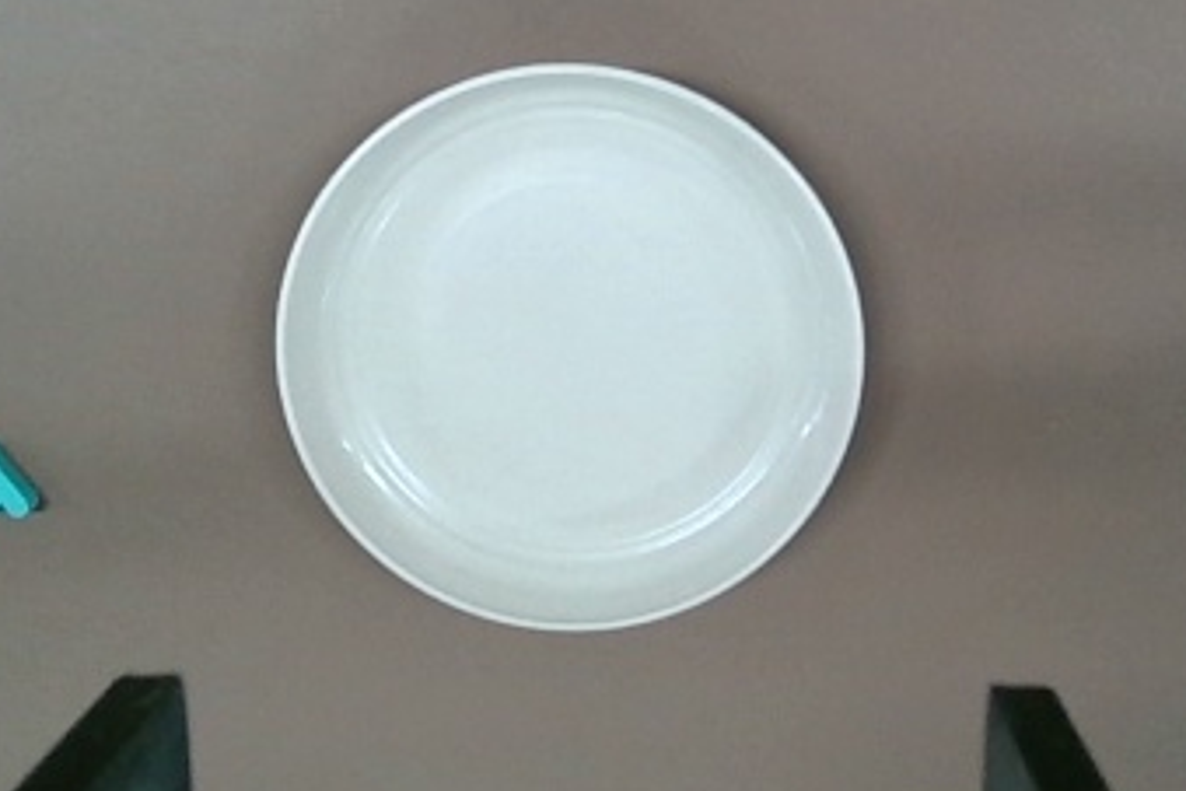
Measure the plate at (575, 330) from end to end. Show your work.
Physical span ≈ 19.9 cm
Edge pixels: (278, 348), (862, 348)
Span in the image = 862 − 278 = 584 px
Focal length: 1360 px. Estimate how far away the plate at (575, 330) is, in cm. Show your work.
Depth = focal length × physical span ÷ span in the image = 1360 × 19.9 ÷ 584 = 46.3 cm
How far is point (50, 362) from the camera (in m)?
0.487
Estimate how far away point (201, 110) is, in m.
0.470
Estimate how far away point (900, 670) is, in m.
0.504
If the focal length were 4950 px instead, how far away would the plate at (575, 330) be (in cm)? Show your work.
Depth = focal length × physical span ÷ span in the image = 4950 × 19.9 ÷ 584 = 168.7 cm
